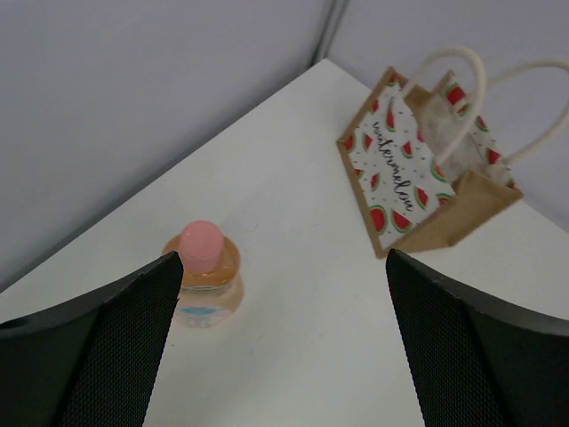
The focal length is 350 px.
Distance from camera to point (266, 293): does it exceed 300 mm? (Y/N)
Y
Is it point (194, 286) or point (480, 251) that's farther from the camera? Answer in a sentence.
Between point (480, 251) and point (194, 286), the one that lies farther from the camera is point (480, 251).
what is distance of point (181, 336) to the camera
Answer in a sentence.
The distance from the camera to point (181, 336) is 403 mm.
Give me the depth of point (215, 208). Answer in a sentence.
The distance from the camera to point (215, 208) is 489 mm.
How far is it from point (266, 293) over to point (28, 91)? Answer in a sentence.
Point (266, 293) and point (28, 91) are 320 mm apart.
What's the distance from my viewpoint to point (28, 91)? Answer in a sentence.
The camera is separated from point (28, 91) by 273 mm.
